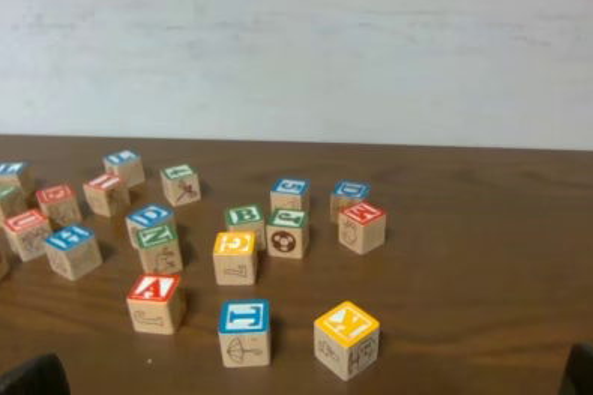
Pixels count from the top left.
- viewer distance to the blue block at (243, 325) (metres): 0.303
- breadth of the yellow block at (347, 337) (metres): 0.044
